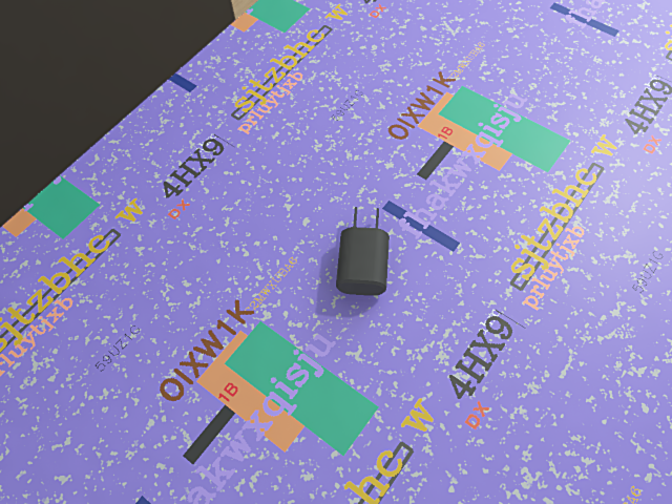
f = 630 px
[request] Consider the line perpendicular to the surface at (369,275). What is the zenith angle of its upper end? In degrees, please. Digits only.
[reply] 2
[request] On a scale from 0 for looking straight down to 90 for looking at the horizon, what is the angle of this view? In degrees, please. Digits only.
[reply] 28
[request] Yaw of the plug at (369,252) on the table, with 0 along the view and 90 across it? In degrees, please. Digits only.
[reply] 9
